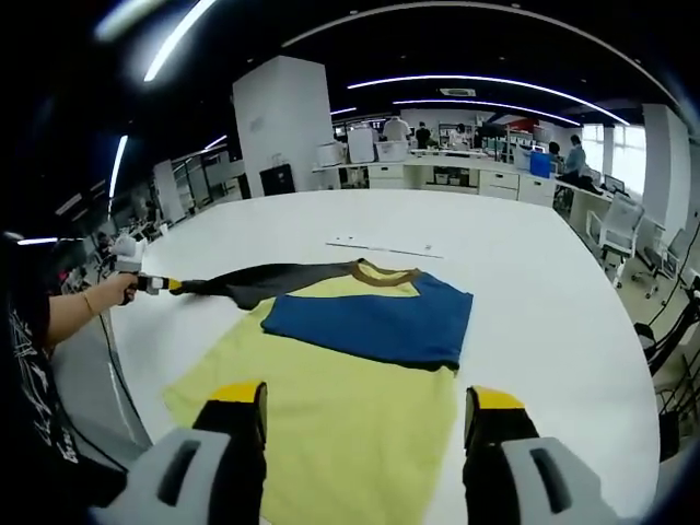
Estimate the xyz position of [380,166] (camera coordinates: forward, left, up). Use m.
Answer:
(2.154, -0.190, 1.175)

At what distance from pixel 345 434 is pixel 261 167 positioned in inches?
128.85

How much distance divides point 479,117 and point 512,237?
6260 millimetres

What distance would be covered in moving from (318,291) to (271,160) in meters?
2.834

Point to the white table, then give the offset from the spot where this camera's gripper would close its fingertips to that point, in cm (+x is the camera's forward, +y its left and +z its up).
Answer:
[525,273], offset (25.3, -31.9, 7.0)

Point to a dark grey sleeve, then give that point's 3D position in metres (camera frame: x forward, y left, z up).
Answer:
[263,283], at (0.450, 0.205, -0.005)

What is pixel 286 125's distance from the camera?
7.733 feet

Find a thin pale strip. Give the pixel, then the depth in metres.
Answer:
[384,246], 0.532 metres

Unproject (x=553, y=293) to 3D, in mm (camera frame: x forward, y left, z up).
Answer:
(319, -358, -23)

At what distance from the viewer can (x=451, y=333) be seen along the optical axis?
0.283m

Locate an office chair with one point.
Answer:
(618, 235)

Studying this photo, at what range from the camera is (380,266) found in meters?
0.463

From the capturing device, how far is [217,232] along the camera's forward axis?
35.08 inches

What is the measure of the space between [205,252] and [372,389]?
77.1 cm

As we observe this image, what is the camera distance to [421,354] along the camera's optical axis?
0.863 ft

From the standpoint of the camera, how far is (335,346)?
0.297m

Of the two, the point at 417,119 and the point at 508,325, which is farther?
the point at 417,119

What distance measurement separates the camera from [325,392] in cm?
24.2

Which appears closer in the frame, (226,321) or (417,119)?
(226,321)

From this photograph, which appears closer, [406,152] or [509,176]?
[509,176]

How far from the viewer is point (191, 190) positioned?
14.014 ft
